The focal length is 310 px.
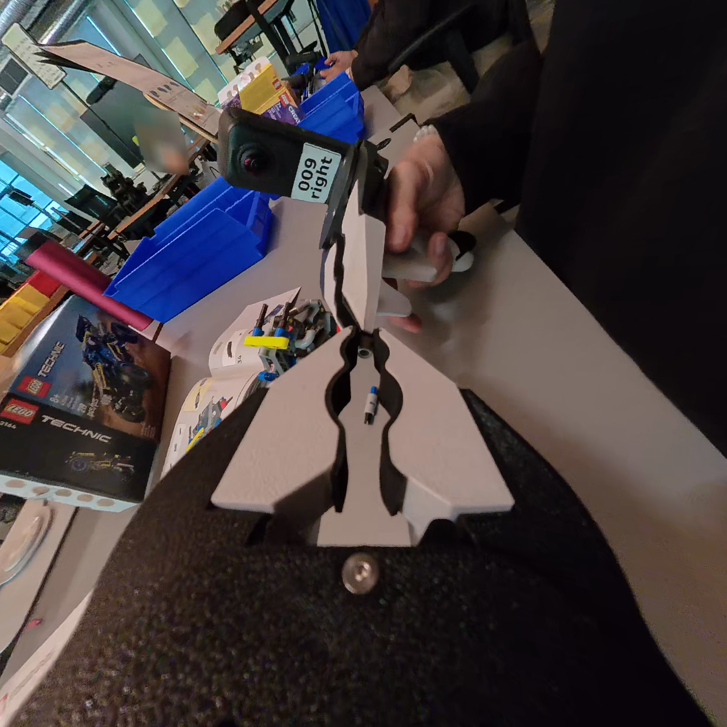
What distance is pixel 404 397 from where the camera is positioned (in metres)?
0.093

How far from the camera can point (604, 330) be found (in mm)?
186

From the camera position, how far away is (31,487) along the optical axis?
257 millimetres

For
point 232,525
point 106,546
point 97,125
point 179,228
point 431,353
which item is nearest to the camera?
point 232,525

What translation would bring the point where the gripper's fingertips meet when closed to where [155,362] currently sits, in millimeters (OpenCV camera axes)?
(-307, 14, 297)

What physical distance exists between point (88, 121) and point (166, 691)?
774.1cm

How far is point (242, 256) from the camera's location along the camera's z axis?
1.710 feet

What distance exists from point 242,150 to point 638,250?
0.774 ft

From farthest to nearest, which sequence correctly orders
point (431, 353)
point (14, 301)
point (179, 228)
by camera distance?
point (14, 301) → point (179, 228) → point (431, 353)

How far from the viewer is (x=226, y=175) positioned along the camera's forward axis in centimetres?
21.1

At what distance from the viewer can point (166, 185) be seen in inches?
106.90

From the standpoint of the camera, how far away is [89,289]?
0.576 meters

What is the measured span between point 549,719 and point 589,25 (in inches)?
9.02

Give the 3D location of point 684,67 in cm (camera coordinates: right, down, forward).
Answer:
(11.3, -10.4, 10.7)

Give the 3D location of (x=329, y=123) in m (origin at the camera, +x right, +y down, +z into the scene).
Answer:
(-0.072, -0.516, 0.656)

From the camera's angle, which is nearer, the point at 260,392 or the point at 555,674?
the point at 555,674

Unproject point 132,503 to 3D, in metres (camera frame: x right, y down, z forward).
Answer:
(-0.239, 0.145, 0.316)

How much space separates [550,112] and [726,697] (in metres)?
0.264

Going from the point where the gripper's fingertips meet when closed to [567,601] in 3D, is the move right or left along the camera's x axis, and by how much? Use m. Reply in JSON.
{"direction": "right", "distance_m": 0.033}

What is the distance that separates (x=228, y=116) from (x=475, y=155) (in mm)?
170

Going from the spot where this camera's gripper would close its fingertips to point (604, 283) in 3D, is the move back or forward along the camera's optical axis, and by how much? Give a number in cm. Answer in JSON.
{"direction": "forward", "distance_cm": 2.2}

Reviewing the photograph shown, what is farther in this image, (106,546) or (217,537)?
(106,546)

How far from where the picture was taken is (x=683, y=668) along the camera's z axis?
0.110m

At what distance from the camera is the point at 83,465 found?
0.949ft

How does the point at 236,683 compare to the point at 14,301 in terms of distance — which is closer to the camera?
the point at 236,683

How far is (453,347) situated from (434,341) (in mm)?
17

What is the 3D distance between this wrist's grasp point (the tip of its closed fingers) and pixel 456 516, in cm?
10.3
